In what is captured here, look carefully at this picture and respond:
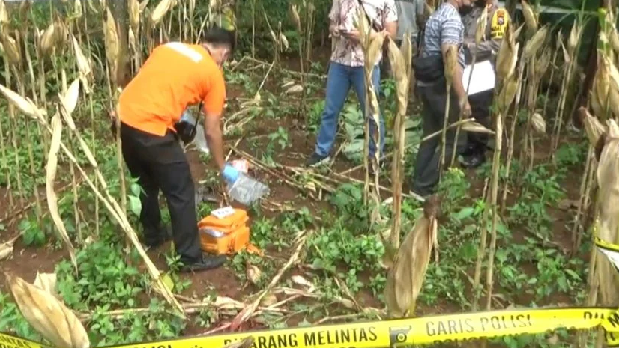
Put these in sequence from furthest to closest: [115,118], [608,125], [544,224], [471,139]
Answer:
[471,139] > [544,224] > [115,118] > [608,125]

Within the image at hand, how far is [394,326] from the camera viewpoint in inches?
57.8

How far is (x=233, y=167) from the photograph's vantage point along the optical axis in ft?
11.3

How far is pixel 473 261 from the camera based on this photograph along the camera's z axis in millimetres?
3365

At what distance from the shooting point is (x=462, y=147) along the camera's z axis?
4974mm

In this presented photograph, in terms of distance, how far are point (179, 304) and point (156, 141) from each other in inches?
30.6

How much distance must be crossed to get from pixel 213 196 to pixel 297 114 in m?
1.87

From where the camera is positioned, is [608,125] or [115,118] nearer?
[608,125]

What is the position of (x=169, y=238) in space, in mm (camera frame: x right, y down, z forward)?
(-784, 361, 3689)

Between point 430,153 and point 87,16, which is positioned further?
point 87,16

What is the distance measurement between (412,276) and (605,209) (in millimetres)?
405

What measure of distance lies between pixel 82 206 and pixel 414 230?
2871 millimetres

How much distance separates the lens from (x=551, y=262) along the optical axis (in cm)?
334

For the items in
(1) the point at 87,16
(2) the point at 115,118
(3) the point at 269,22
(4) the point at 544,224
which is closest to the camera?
(2) the point at 115,118

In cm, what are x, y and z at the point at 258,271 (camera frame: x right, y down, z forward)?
(-25, 49, 329)

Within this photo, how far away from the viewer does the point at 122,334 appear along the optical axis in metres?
2.76

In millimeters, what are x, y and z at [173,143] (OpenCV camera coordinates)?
(-667, -151, 3213)

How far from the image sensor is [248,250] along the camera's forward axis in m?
3.50

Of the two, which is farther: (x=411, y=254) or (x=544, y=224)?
(x=544, y=224)

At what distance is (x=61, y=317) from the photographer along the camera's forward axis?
141 cm

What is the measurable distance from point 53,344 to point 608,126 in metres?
1.33

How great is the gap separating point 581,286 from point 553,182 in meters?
1.04

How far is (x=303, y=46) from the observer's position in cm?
714
